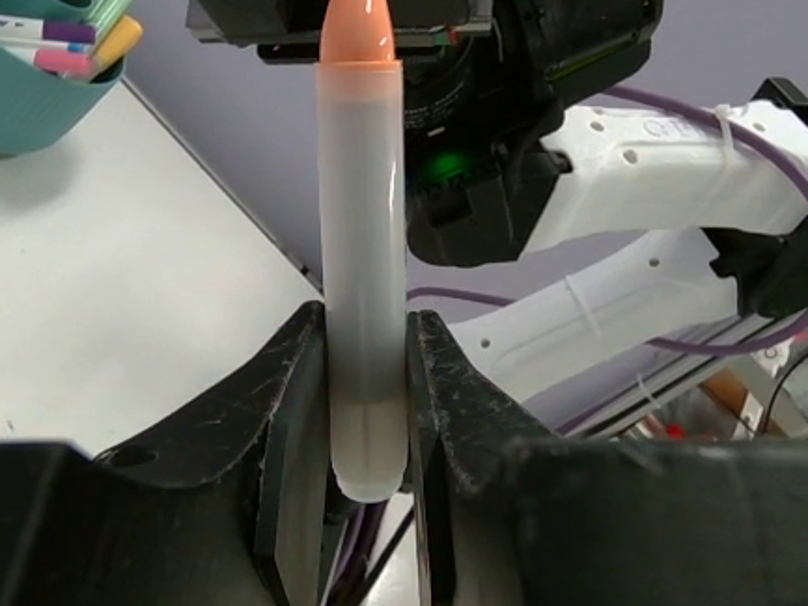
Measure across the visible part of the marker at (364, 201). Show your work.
Actual span ~ 1.4 cm
Endpoints: (320, 203), (402, 201)
Span in pixels = sqrt((402 - 320)**2 + (203 - 201)**2) = 82 px
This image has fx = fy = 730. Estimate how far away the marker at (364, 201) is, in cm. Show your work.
Distance = focal length * actual span / span in pixels = 730 * 1.4 / 82 = 12.5 cm
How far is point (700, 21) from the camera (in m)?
0.672
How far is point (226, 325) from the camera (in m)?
0.597
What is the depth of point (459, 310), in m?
0.813
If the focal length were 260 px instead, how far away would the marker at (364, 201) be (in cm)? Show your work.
Distance = focal length * actual span / span in pixels = 260 * 1.4 / 82 = 4.4 cm
